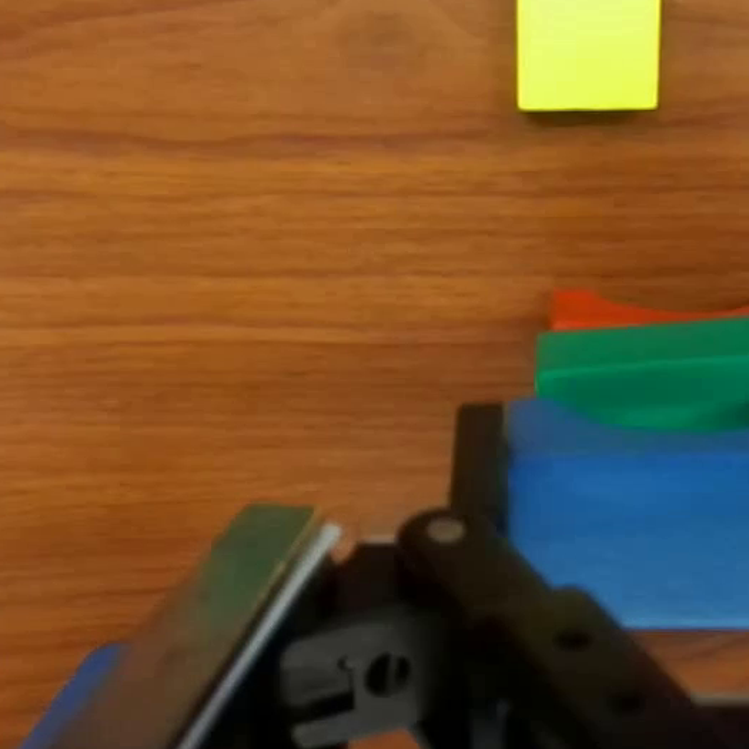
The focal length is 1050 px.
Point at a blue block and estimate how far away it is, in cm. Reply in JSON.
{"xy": [724, 531], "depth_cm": 15.8}
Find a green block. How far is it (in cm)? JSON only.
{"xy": [718, 374], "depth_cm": 17.8}
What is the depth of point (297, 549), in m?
0.113
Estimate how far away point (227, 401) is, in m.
0.266
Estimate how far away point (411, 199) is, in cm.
24.8
